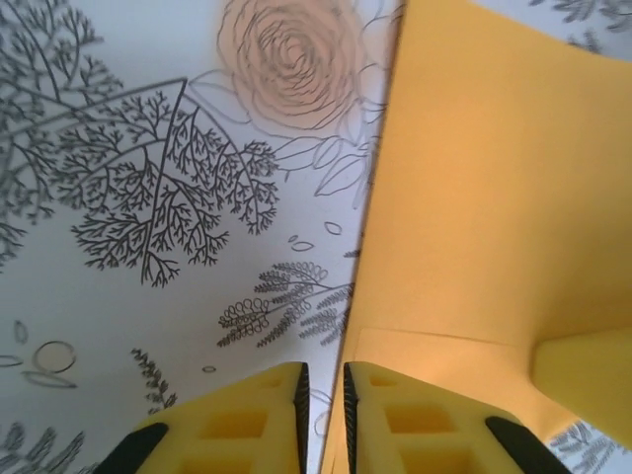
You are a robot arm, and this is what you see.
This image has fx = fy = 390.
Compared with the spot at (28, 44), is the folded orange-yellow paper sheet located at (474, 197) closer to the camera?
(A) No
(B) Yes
(A)
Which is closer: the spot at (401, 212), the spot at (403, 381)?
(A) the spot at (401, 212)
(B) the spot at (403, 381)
(B)
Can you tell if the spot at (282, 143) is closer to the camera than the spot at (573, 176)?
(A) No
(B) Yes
(B)
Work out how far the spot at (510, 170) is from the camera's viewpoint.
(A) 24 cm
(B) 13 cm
(B)
